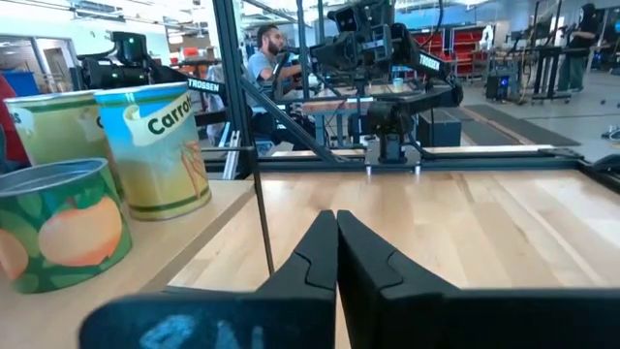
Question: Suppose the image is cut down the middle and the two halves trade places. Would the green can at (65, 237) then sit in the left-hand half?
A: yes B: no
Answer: B

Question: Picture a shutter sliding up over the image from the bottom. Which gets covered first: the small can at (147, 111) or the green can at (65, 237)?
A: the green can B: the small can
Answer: A

